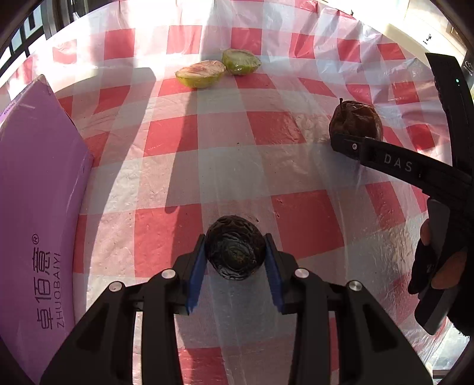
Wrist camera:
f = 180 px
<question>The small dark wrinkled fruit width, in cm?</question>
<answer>3.6 centimeters</answer>
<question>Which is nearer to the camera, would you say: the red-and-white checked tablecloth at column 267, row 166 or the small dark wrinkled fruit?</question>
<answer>the small dark wrinkled fruit</answer>
